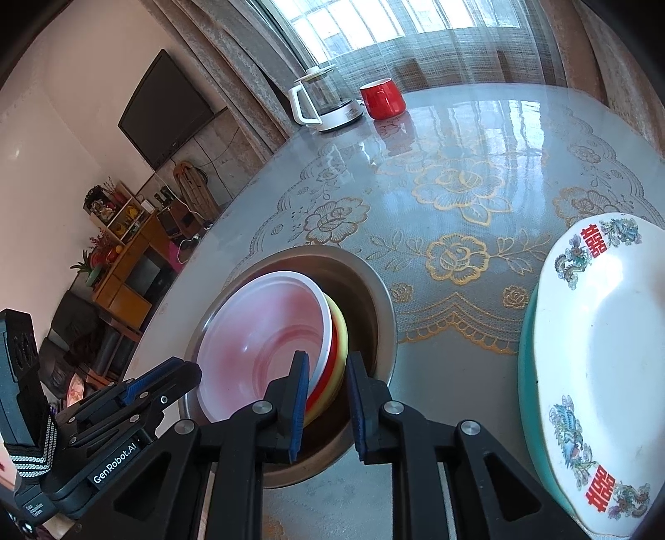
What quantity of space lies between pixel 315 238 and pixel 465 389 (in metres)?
0.231

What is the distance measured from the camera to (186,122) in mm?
1181

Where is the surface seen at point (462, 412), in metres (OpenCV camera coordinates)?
(0.082, 0.074, 0.127)

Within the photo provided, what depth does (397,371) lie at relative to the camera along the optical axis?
0.539 feet

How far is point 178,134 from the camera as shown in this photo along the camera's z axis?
4.178ft

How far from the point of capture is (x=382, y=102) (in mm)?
431

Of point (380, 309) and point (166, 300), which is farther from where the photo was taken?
point (166, 300)

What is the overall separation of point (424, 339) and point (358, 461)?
0.310 feet

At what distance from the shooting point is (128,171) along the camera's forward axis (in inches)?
71.29

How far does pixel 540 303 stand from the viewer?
0.094 metres

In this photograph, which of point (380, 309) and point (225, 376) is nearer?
point (380, 309)

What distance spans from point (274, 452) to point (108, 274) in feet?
9.384

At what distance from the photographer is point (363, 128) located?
487 mm

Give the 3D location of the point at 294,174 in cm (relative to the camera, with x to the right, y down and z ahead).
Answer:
(-6.5, -23.1, 47.2)

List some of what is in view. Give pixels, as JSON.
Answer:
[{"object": "white patterned plate", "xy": [599, 357]}]

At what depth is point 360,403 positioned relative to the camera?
0.275 feet

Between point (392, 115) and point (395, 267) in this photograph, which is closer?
point (395, 267)

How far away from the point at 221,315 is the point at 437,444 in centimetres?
17.4
